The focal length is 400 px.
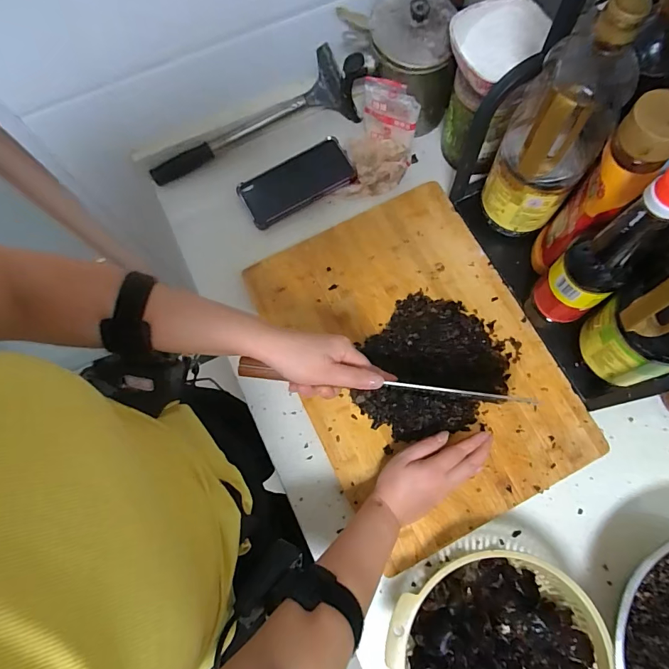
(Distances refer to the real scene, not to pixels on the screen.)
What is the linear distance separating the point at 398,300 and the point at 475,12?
351mm

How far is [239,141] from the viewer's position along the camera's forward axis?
0.654 meters

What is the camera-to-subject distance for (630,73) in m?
0.350

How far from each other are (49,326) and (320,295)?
306 mm

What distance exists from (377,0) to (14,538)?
686mm

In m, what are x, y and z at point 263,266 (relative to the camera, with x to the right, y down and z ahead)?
(-0.095, -0.091, 0.578)

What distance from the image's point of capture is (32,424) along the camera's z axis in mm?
226

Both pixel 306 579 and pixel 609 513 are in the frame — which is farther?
pixel 609 513

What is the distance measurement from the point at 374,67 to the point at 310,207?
0.204m

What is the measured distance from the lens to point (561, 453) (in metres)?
0.446

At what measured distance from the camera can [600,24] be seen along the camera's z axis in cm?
32.1

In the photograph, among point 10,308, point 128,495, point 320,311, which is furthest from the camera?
point 320,311

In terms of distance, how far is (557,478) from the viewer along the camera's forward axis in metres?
0.439

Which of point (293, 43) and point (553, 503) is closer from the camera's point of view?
point (553, 503)

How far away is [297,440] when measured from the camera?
506mm

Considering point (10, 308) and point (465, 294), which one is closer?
point (10, 308)

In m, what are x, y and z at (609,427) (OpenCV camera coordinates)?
(0.350, 0.120, 0.468)

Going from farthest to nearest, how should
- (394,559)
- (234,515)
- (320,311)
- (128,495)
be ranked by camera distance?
(320,311) → (394,559) → (234,515) → (128,495)

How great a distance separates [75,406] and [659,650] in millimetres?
570

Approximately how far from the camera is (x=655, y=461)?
0.446m

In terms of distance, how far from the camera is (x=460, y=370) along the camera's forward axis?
482mm

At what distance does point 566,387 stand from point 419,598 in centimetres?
30.3

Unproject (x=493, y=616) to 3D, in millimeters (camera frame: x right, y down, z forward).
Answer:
(173, 306, 393)
